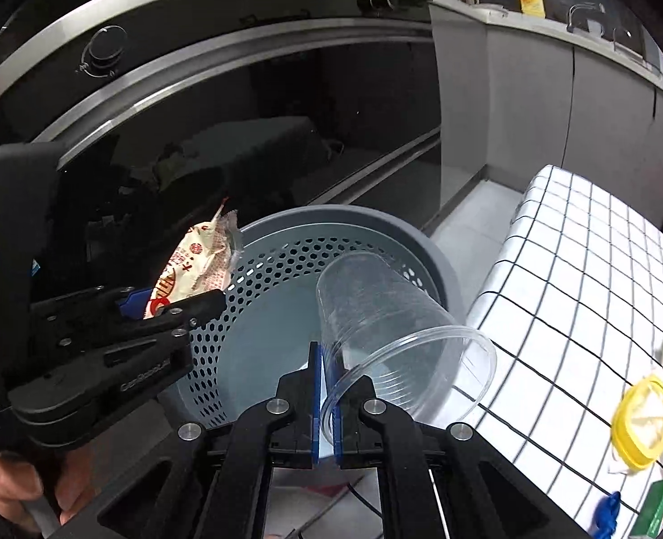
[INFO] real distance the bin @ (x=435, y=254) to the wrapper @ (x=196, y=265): 7 in
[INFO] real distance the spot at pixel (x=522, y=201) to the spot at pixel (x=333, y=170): 12 in
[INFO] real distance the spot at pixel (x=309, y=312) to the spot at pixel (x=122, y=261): 10 in
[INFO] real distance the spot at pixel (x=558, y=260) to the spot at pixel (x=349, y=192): 15 in
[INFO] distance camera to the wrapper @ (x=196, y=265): 7 in
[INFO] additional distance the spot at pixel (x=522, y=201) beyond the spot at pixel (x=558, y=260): 4 in
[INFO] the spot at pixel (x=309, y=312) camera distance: 15 in
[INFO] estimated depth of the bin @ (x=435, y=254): 8 in
